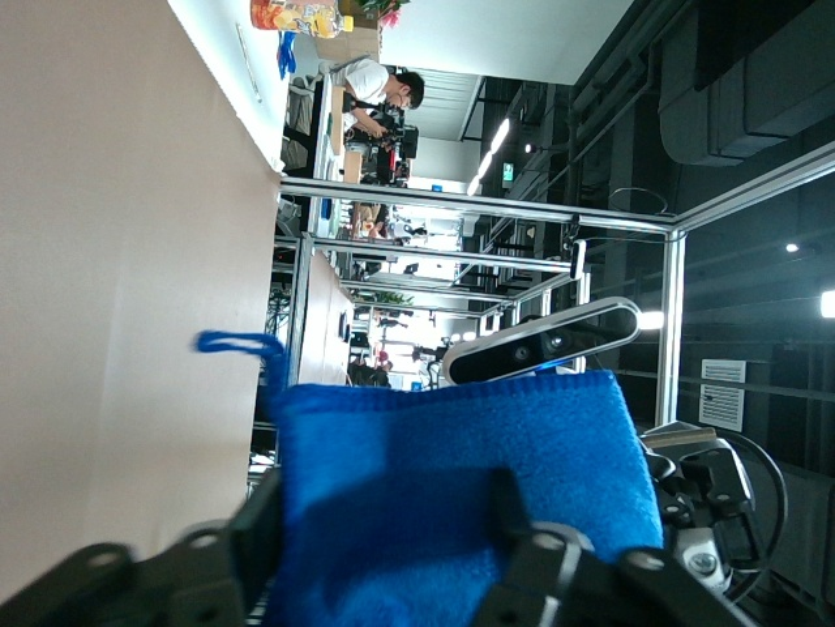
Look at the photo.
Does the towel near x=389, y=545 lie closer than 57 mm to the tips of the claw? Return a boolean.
true
